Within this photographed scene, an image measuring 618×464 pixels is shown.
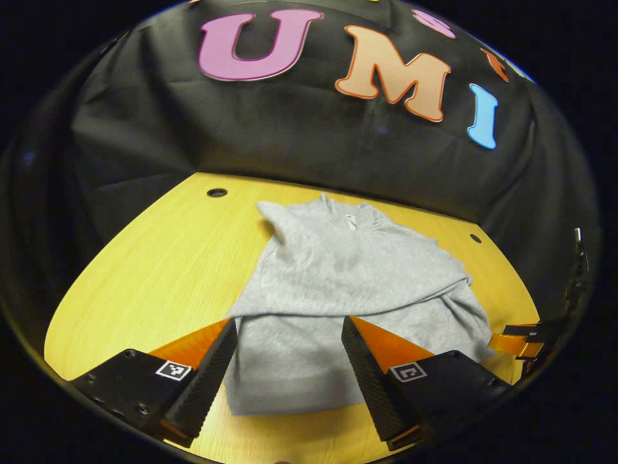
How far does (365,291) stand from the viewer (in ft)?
0.90

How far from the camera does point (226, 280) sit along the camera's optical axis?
262 mm

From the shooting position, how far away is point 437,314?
25.6 centimetres

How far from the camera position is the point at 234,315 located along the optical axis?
0.20 m

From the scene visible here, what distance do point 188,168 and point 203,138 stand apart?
0.13 metres

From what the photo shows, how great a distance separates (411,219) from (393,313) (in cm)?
36.5

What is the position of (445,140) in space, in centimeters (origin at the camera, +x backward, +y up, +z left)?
(-43.1, 29.2, -38.8)

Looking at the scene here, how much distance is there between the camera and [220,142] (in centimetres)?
46.5

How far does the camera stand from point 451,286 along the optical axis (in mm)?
285

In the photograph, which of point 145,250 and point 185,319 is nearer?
point 185,319

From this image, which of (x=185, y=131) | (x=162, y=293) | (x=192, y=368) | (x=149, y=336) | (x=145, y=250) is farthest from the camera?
(x=185, y=131)

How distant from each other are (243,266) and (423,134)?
0.56 meters

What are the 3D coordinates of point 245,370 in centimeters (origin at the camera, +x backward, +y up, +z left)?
(-15.7, -16.0, 6.1)

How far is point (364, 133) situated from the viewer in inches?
17.64

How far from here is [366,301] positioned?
26.2 cm

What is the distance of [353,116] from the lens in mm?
420

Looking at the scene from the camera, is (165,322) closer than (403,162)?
Yes

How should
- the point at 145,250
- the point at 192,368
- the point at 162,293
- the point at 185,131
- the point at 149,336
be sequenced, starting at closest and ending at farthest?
the point at 192,368 < the point at 149,336 < the point at 162,293 < the point at 145,250 < the point at 185,131

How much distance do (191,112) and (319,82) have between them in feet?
1.11

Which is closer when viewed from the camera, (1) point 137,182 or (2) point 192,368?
(2) point 192,368

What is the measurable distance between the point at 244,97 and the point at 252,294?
489 mm

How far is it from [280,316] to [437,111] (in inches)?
24.74

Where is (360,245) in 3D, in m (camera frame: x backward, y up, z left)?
(-0.371, -0.027, -0.096)
